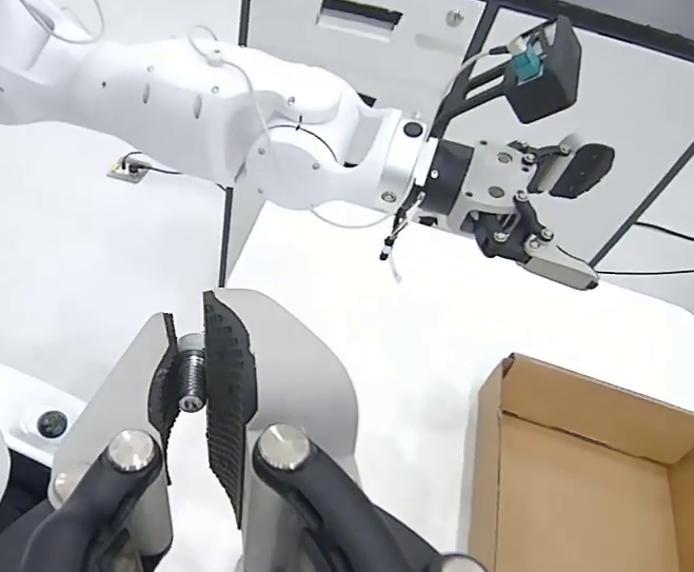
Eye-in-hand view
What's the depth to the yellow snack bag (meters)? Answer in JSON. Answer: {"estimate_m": null}
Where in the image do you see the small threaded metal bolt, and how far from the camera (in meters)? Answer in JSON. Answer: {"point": [191, 369], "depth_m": 0.118}
